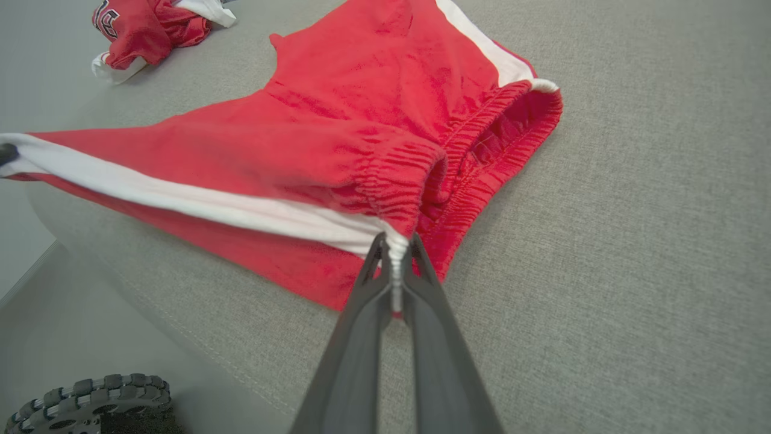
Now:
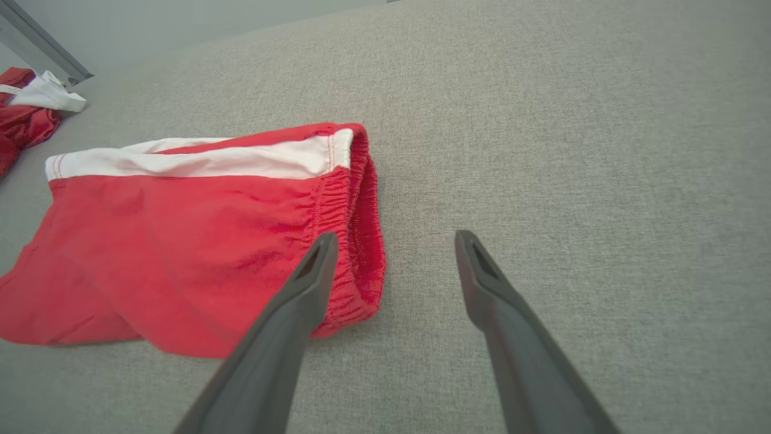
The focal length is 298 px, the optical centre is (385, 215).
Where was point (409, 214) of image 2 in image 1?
[507, 211]
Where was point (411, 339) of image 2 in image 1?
[471, 330]
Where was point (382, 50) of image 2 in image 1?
[528, 38]
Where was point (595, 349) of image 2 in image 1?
[662, 416]
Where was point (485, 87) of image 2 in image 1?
[634, 106]
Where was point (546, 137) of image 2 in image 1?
[689, 181]
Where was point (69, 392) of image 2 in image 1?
[164, 259]
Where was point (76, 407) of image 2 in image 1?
[166, 272]
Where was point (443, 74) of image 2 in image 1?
[589, 79]
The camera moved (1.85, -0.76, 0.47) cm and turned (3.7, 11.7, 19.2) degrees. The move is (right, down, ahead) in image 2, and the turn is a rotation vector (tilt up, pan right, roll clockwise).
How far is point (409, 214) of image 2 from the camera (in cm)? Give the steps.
Same point in image 1: (507, 211)
Lens distortion: small
With the camera's turn undone = (507, 211) rotated by (-3.7, -11.7, -19.2) degrees = (437, 202)
Parallax in x = 437 − 409 = 28 px
Pixels from centre = 437 − 385 = 52 px
Depth = (focal length × move right − pixels from centre × move ahead) / parallax = (298 × 1.85 − 52 × 0.47) / 28 = (551.3 − 24.44) / 28 = 526.86 / 28 = 18.8 cm
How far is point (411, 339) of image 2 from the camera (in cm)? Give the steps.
Same point in image 1: (471, 330)
Lens distortion: small
With the camera's turn undone = (471, 330) rotated by (-3.7, -11.7, -19.2) degrees = (445, 322)
Parallax in x = 445 − 411 = 34 px
Pixels from centre = 445 − 385 = 60 px
Depth = (focal length × move right − pixels from centre × move ahead) / parallax = (298 × 1.85 − 60 × 0.47) / 34 = (551.3 − 28.2) / 34 = 523.1 / 34 = 15.4 cm
